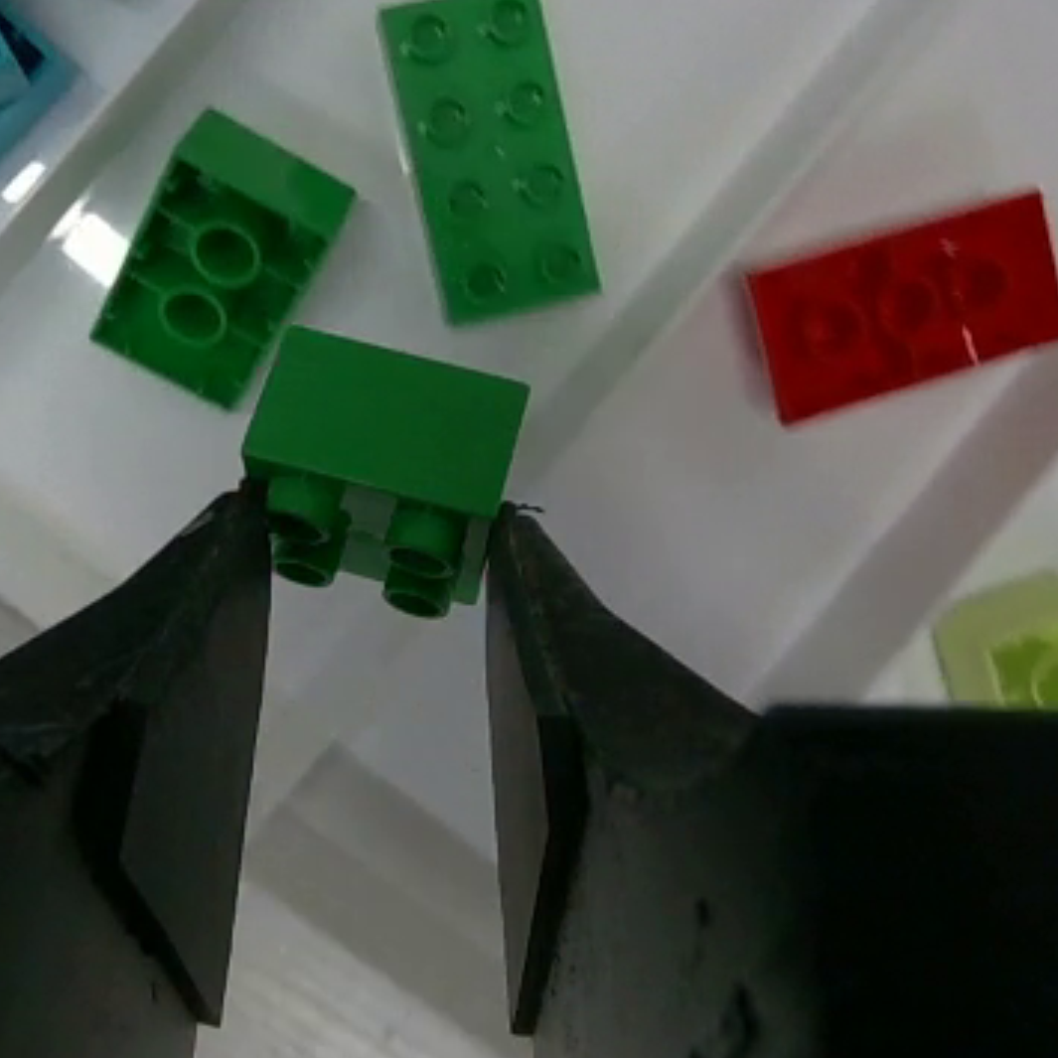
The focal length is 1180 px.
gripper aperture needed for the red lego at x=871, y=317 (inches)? Approximately 1.2in.
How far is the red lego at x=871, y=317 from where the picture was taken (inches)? Approximately 9.1in.
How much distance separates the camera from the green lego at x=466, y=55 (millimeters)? Approximately 227mm.
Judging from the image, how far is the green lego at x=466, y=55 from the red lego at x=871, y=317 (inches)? Approximately 3.8in.
